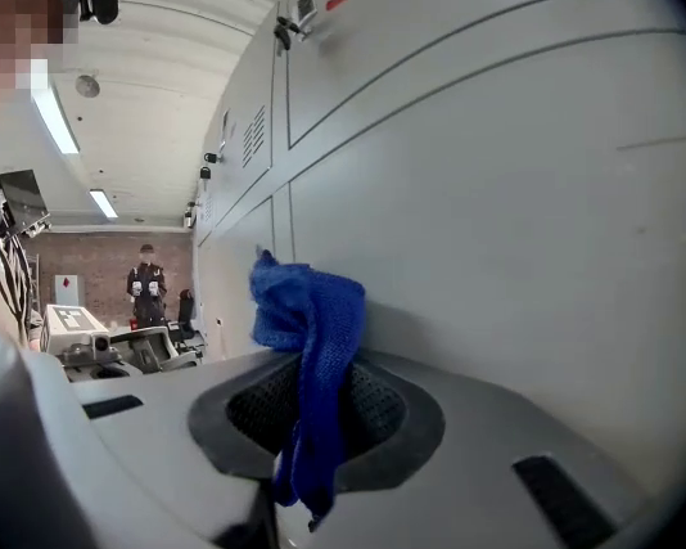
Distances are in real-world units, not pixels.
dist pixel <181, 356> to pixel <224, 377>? 83.9 cm.
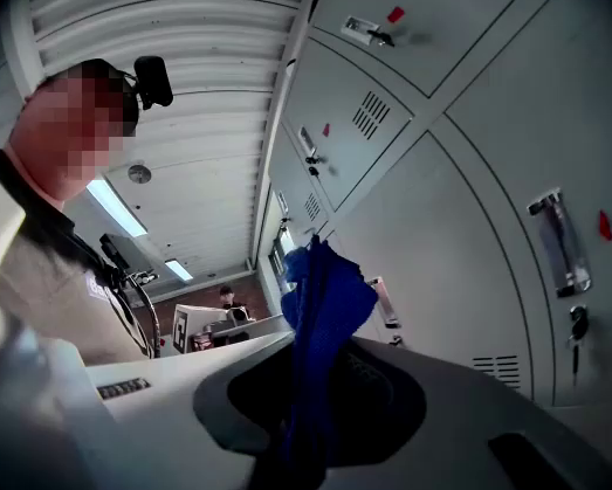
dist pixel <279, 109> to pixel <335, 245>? 152.7 cm.
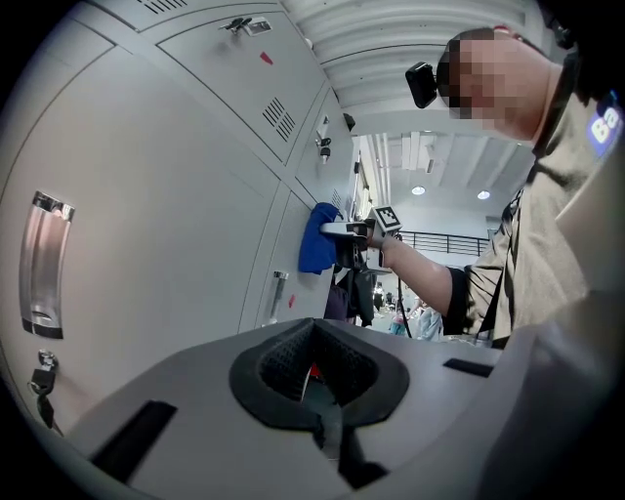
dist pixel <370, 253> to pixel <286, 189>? 21.4 cm.
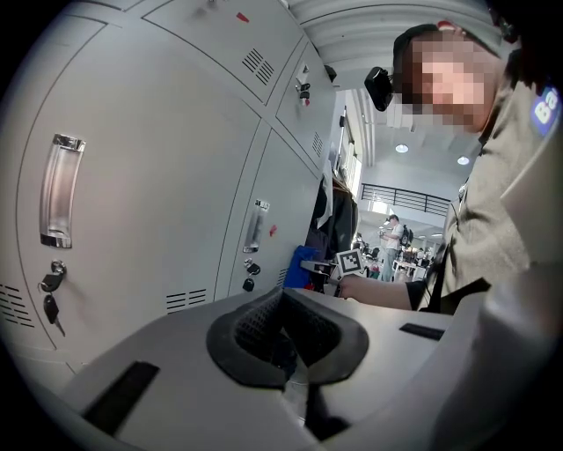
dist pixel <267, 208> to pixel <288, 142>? 16.4 cm.
